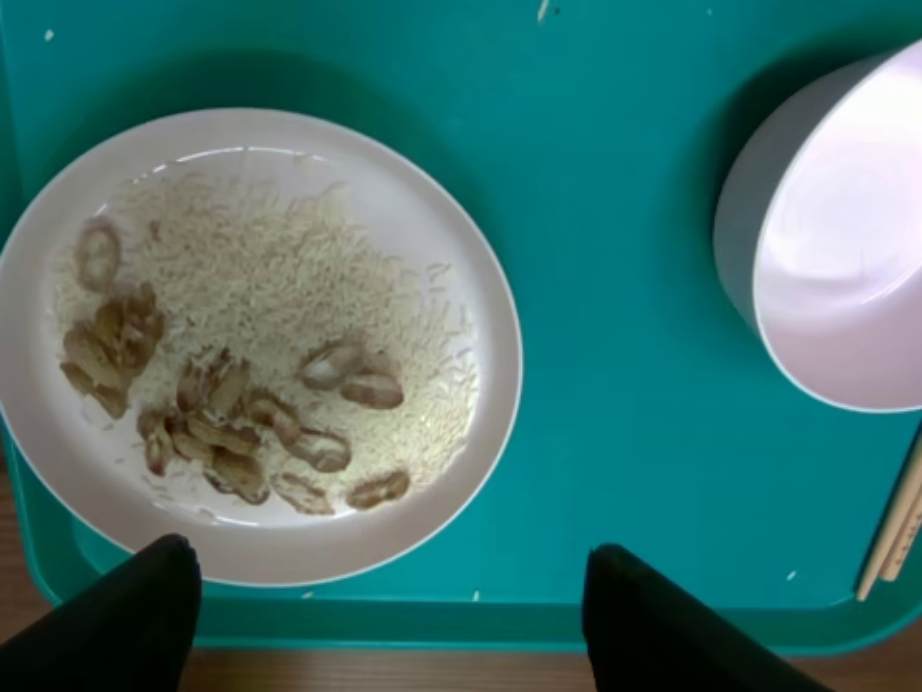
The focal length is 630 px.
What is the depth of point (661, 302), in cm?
23.9
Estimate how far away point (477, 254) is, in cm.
21.0
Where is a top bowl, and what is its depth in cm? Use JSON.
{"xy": [859, 239], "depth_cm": 22.9}
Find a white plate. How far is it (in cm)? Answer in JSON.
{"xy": [266, 546], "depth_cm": 26.3}
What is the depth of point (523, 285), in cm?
23.4
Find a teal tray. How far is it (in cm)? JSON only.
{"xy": [577, 116], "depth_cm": 21.0}
